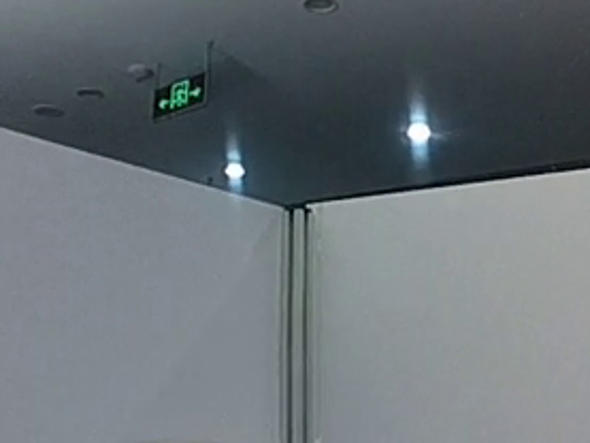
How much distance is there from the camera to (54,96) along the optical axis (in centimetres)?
333.9

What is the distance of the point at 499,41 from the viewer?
8.878 feet

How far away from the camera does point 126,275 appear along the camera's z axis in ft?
2.524

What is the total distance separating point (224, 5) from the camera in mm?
2594

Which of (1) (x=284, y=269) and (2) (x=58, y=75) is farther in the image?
(2) (x=58, y=75)

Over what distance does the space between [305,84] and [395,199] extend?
2332 millimetres

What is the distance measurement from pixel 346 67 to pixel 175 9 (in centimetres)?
78.0

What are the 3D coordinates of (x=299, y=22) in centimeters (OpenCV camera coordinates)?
(0.7, -76.3, 269.6)

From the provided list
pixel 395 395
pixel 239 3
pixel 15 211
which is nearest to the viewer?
pixel 15 211

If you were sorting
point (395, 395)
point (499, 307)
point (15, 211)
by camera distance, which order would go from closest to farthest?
point (15, 211) < point (499, 307) < point (395, 395)

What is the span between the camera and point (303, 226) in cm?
99.7

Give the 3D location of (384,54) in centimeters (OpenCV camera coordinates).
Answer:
(35.9, -68.9, 289.4)

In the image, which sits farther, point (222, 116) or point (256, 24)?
point (222, 116)

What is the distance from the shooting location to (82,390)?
2.304 ft

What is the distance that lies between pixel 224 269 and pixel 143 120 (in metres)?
2.801

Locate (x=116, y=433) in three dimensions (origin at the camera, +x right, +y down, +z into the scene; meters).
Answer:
(-0.193, 0.220, 0.725)

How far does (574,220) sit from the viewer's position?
0.759 meters

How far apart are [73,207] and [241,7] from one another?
203.3 cm

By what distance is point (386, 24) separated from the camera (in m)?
2.672

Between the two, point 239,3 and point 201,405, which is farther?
point 239,3

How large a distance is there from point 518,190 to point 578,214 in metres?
0.080

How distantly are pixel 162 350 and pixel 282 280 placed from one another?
23.4 centimetres

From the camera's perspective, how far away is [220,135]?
3.716 m
